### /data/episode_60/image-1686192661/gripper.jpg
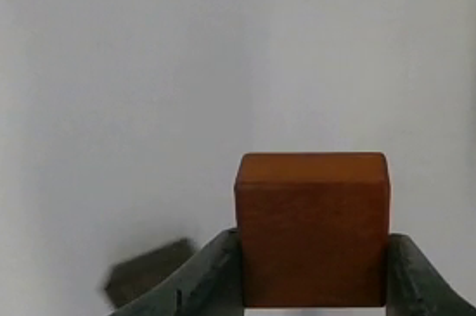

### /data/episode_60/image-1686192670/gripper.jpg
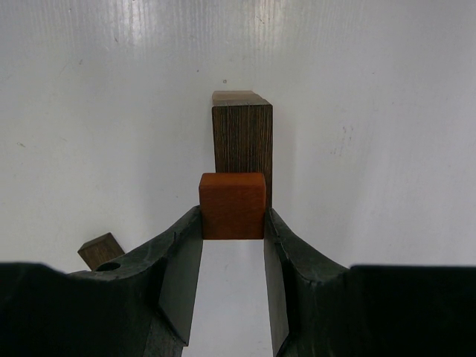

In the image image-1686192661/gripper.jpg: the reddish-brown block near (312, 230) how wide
28 millimeters

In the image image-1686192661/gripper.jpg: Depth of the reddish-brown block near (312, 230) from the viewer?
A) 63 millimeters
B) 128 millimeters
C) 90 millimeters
B) 128 millimeters

